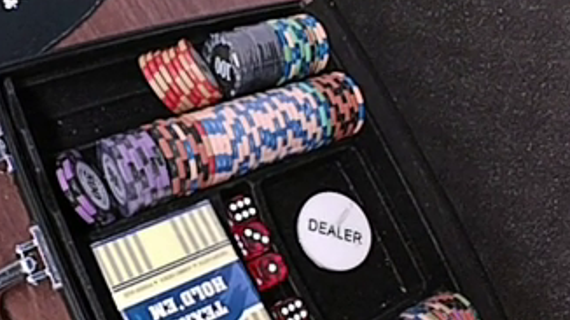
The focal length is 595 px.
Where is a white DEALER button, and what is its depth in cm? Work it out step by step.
Location: (332, 229)
Opposite edges: (333, 191), (333, 271)
Size in pixels = 271 − 191 = 80 px
Actual size ≈ 4.8 cm
Depth = focal length × actual size / size in pixels = 595 × 4.8 / 80 = 35.7 cm
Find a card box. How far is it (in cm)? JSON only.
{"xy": [189, 315], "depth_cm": 27.2}
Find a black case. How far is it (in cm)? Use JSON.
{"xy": [565, 79], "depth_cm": 27.3}
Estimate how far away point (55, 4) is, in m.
0.340
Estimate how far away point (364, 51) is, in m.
0.352
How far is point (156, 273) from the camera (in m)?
0.276
